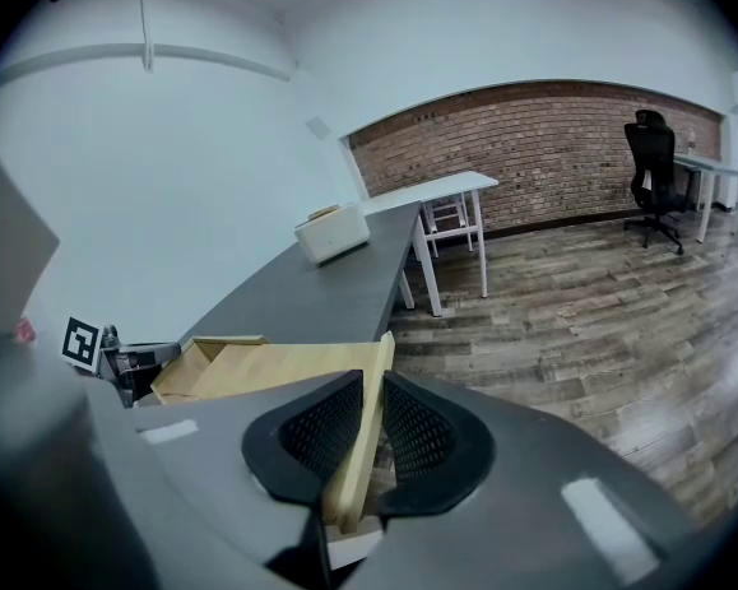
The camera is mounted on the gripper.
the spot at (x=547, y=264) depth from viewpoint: 106.2 cm
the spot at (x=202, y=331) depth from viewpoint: 50.2 cm
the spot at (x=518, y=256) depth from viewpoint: 126.2 cm
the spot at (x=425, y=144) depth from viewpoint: 131.0 cm
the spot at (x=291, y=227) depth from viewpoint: 107.4 cm
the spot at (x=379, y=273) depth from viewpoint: 38.2 cm
